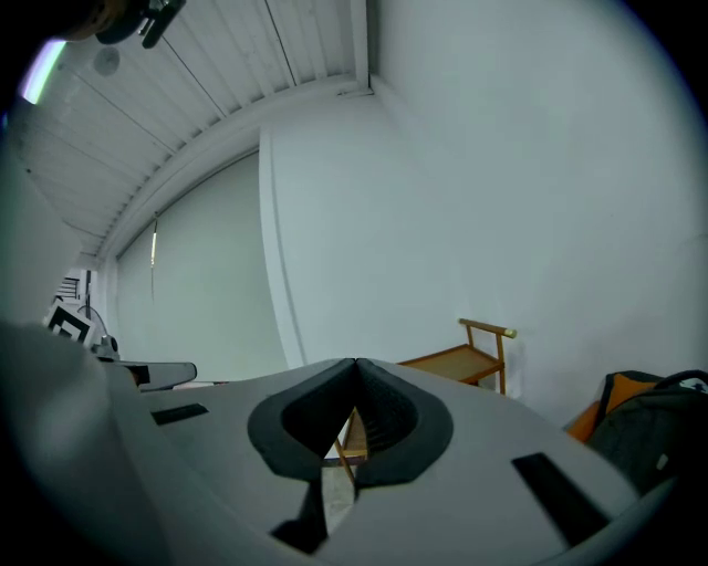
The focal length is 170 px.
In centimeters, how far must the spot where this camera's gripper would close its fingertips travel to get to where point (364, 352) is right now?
76.6

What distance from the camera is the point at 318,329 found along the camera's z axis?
83.2 cm

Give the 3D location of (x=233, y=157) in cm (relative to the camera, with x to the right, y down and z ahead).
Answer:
(-119.5, -122.1, 124.9)

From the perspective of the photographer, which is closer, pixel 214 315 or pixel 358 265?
pixel 358 265

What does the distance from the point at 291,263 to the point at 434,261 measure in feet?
2.501

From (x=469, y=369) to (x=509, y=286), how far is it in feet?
1.280

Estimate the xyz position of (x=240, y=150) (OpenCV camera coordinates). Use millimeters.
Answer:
(-1112, -1269, 1228)

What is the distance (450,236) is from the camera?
0.832 metres

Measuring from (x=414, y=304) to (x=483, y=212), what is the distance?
0.545 m

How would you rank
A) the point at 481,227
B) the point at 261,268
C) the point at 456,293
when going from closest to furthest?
the point at 481,227 → the point at 456,293 → the point at 261,268

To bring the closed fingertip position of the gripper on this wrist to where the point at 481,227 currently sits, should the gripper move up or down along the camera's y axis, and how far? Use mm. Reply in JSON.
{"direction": "up", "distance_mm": 293}

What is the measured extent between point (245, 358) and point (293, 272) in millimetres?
788

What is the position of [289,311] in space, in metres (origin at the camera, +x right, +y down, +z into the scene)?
(-0.337, 0.170, 0.845)

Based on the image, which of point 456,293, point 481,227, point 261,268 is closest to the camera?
point 481,227

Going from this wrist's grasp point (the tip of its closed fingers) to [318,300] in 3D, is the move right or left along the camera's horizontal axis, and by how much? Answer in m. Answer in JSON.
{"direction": "left", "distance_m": 0.174}

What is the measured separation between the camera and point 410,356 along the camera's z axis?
2.560 feet

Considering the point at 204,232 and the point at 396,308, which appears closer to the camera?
the point at 396,308

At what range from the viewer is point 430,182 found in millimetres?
871

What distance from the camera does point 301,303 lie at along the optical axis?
0.854 meters

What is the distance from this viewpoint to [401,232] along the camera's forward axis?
0.852 m

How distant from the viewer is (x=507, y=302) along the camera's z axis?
1.923 feet

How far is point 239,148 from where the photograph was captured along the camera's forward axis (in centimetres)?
120.3

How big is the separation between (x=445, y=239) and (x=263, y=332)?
4.151 feet

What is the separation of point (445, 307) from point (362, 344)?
465 mm

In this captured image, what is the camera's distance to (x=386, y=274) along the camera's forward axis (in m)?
0.835

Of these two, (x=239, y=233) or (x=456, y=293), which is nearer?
(x=456, y=293)

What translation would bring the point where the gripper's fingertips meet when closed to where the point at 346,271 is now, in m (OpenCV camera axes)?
(-0.025, -0.092, 0.745)
